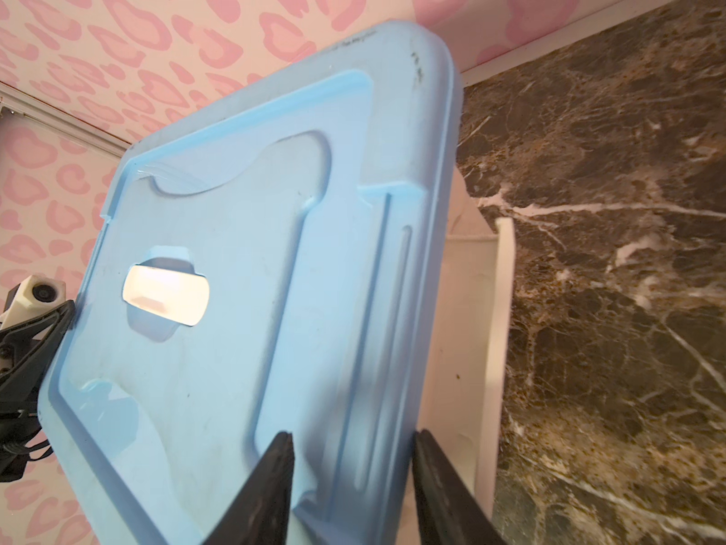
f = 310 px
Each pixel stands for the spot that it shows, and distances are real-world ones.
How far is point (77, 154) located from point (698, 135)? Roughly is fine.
approx 0.94 metres
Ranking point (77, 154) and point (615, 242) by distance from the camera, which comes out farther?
Point (77, 154) is farther.
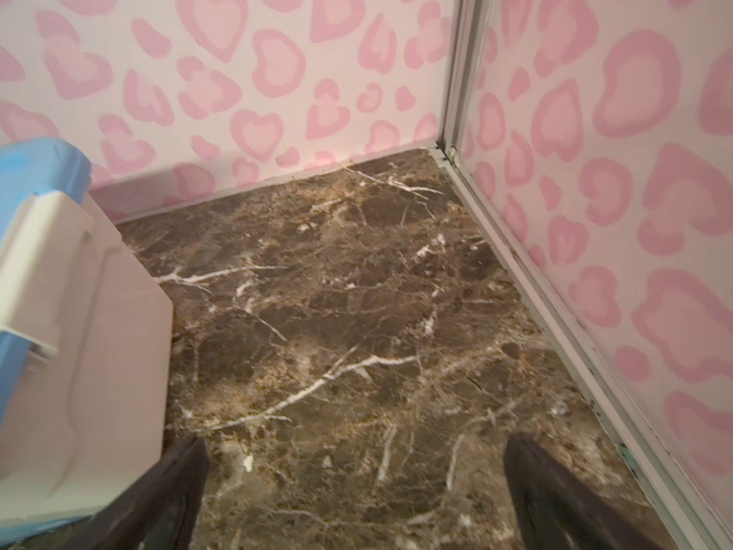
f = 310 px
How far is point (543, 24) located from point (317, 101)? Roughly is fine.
approx 0.27 metres
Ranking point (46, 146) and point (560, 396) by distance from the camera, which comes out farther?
Point (560, 396) is farther.
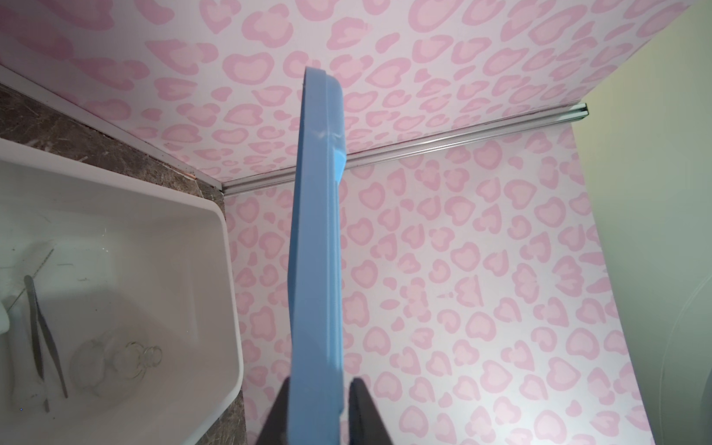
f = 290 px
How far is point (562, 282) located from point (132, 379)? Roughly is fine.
approx 0.91 metres
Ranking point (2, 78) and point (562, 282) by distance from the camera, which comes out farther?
Point (562, 282) is farther.
